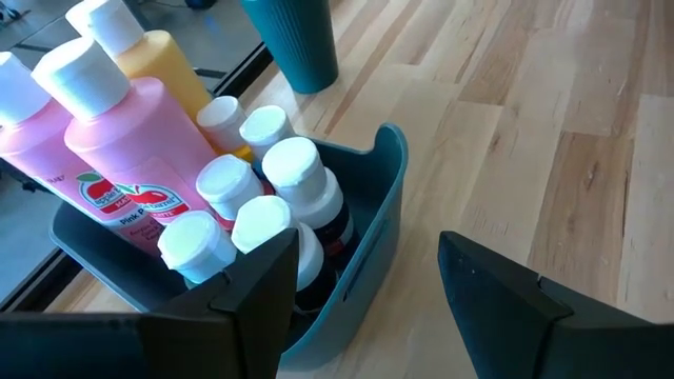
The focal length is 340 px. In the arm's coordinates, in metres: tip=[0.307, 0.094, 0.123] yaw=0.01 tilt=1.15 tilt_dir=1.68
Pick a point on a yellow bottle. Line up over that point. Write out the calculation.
Yellow bottle: pixel (145, 53)
Where the gripper would land: (401, 367)
Error right in the picture ≈ -0.108 m
Error up in the picture ≈ 0.117 m
Picture right, in the arm's axes = (cos(yaw), sin(yaw)) = (cos(0.01), sin(0.01)) = (1.000, 0.010)
Picture up, in the arm's axes = (-sin(yaw), cos(yaw)) = (-0.010, 1.000)
Move = error right × picture right + error up × picture up = -0.108 × (1.000, 0.010) + 0.117 × (-0.010, 1.000) = (-0.109, 0.116) m
Goal = tip + move = (0.307, 0.094) + (-0.109, 0.116) = (0.198, 0.210) m
Length of the move = √((-0.109)² + 0.116²) = 0.159 m
Lined up already (within 0.02 m)? 0.159 ≥ 0.02, so no
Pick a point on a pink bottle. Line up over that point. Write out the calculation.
Pink bottle: pixel (134, 136)
Where the gripper would land: (401, 367)
Error right in the picture ≈ -0.093 m
Error up in the picture ≈ 0.054 m
Picture right, in the arm's axes = (cos(yaw), sin(yaw)) = (cos(0.01), sin(0.01)) = (1.000, 0.010)
Picture up, in the arm's axes = (-sin(yaw), cos(yaw)) = (-0.010, 1.000)
Move = error right × picture right + error up × picture up = -0.093 × (1.000, 0.010) + 0.054 × (-0.010, 1.000) = (-0.094, 0.053) m
Goal = tip + move = (0.307, 0.094) + (-0.094, 0.053) = (0.213, 0.147) m
Length of the move = √((-0.094)² + 0.053²) = 0.108 m
Lined up already (within 0.02 m)? 0.108 ≥ 0.02, so no
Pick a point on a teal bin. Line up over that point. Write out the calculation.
Teal bin: pixel (369, 172)
Where the gripper would land: (401, 367)
Error right in the picture ≈ -0.004 m
Error up in the picture ≈ 0.103 m
Picture right, in the arm's axes = (cos(yaw), sin(yaw)) = (cos(0.01), sin(0.01)) = (1.000, 0.010)
Picture up, in the arm's axes = (-sin(yaw), cos(yaw)) = (-0.010, 1.000)
Move = error right × picture right + error up × picture up = -0.004 × (1.000, 0.010) + 0.103 × (-0.010, 1.000) = (-0.005, 0.103) m
Goal = tip + move = (0.307, 0.094) + (-0.005, 0.103) = (0.302, 0.197) m
Length of the move = √((-0.005)² + 0.103²) = 0.103 m
Lined up already (within 0.02 m)? 0.103 ≥ 0.02, so no
